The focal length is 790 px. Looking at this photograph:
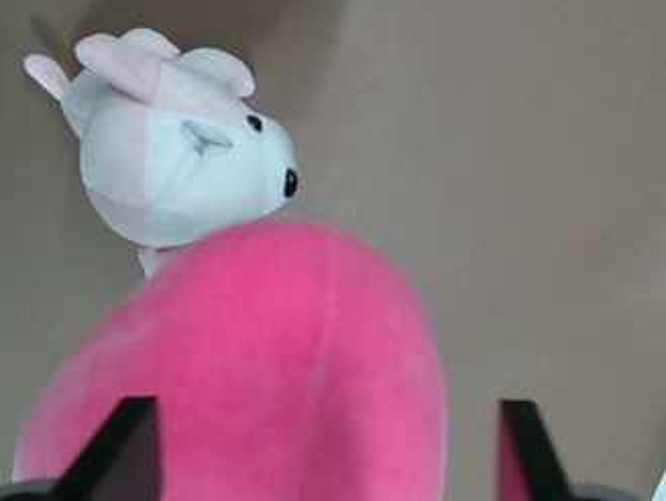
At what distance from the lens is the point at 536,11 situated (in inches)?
20.97

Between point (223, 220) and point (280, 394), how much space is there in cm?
25.3

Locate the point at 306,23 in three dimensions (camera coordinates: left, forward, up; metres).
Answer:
(0.018, 0.530, 0.156)

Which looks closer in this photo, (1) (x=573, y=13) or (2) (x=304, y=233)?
(2) (x=304, y=233)

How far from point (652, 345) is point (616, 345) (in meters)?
0.03

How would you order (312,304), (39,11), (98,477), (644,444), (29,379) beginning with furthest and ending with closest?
(644,444), (29,379), (39,11), (312,304), (98,477)

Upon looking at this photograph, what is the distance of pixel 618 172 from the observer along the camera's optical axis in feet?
1.98

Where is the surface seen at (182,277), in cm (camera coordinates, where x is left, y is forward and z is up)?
(3.7, 19.9, -0.6)

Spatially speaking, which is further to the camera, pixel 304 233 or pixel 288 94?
pixel 288 94

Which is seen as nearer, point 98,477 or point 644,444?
point 98,477

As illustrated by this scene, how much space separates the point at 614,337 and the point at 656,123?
7.86 inches

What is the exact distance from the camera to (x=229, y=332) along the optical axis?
0.605ft

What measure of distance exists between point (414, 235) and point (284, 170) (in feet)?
0.69

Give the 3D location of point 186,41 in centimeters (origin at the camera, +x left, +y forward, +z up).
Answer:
(9.9, 53.1, 14.2)

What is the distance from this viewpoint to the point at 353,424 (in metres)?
0.18

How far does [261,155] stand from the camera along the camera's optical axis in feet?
1.39

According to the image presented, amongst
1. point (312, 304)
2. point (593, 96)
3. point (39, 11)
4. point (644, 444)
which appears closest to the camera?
point (312, 304)

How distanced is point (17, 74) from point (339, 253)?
0.41m

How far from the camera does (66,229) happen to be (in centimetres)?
59.7

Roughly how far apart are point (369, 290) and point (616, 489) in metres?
0.68

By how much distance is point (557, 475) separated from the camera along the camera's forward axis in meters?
0.13

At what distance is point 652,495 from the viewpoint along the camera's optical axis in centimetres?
79.1

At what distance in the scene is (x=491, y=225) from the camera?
0.62 meters
